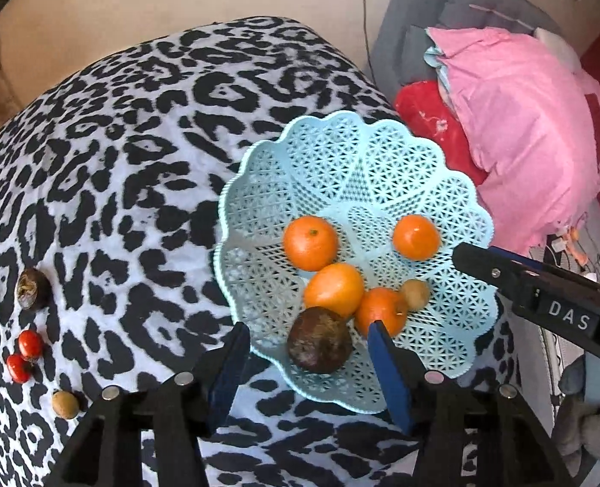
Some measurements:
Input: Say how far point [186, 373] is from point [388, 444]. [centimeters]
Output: It's about 17.4cm.
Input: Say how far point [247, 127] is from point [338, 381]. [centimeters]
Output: It's about 22.9cm.
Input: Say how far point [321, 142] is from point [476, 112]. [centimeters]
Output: It's about 94.5cm.
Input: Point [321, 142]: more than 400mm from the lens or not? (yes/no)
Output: no
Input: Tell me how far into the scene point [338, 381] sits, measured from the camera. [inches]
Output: That's 5.7in.
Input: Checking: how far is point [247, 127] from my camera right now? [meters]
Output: I'd say 0.236m.
